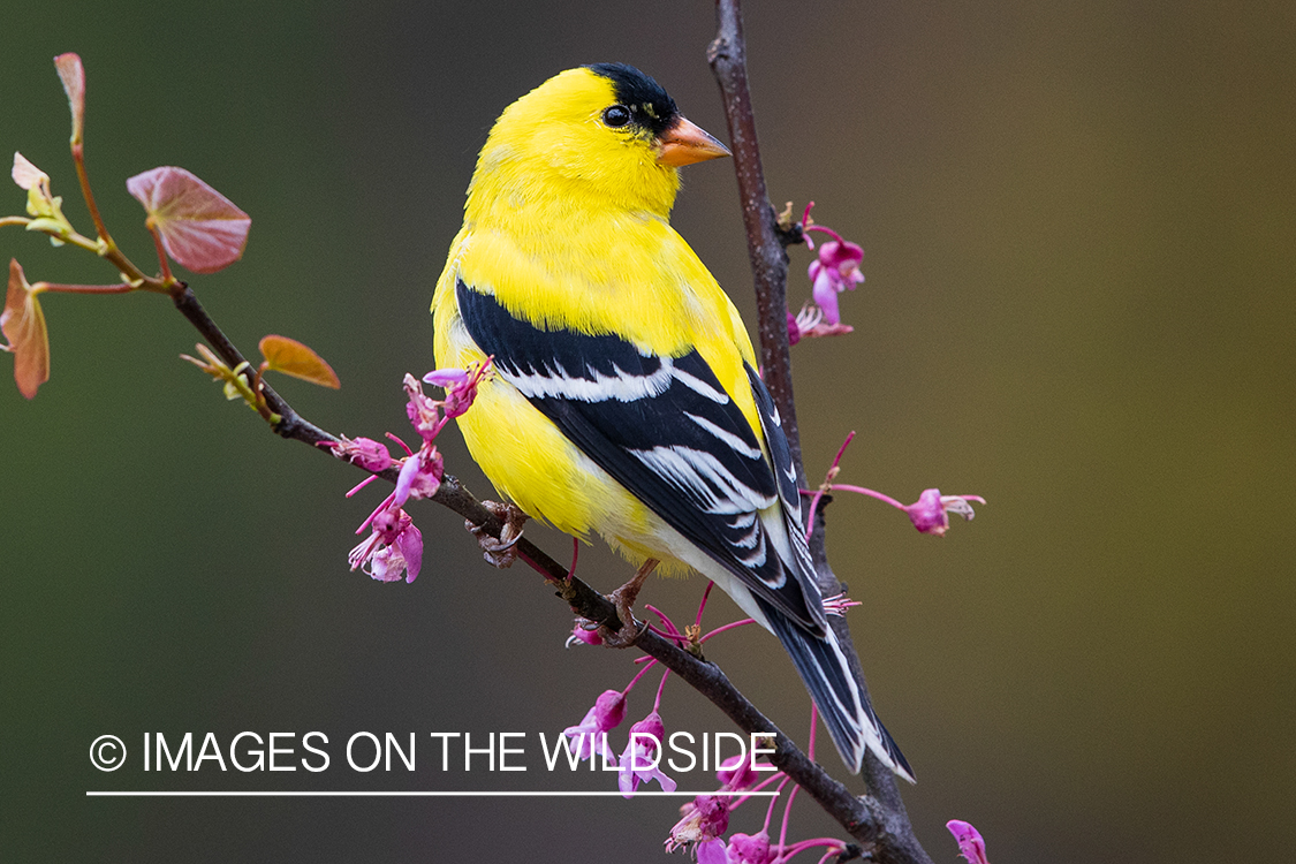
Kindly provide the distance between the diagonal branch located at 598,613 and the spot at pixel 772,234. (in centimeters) About 6.7 centimeters.
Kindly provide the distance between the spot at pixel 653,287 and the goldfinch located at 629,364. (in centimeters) About 1.7 centimeters.
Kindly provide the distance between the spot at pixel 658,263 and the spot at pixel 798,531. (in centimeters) About 5.5 centimeters.
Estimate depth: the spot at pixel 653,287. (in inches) About 10.9 inches.
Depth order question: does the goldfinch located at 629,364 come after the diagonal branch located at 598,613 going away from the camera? Yes.
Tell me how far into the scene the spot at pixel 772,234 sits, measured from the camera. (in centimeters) About 25.5 centimeters.
